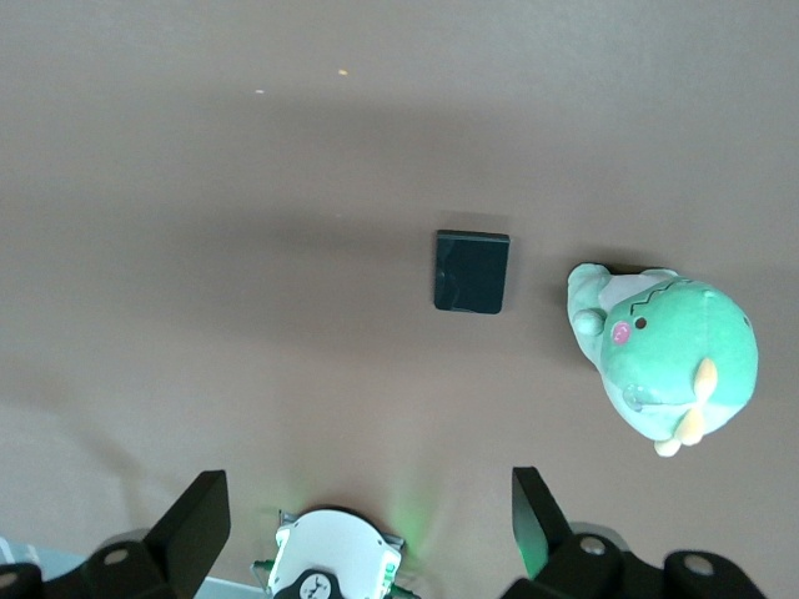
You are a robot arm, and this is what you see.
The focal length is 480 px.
longest dimension the green plush toy at (669, 343) 14.3 centimeters.
Would a 19 centimeters slot accommodate the green plush toy at (669, 343) widthwise? Yes or no? Yes.
depth from camera for the green plush toy at (669, 343) 32.2 centimeters.
